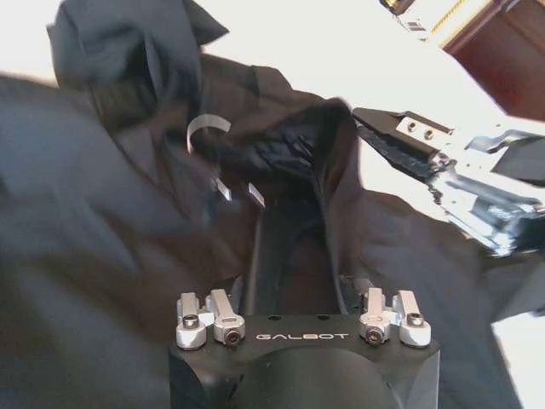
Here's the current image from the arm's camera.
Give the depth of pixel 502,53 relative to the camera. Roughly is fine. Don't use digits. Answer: one hundred eighty centimetres
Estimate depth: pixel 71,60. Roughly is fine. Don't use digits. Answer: twenty-eight centimetres
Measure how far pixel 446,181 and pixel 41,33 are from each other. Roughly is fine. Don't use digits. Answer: thirty-four centimetres
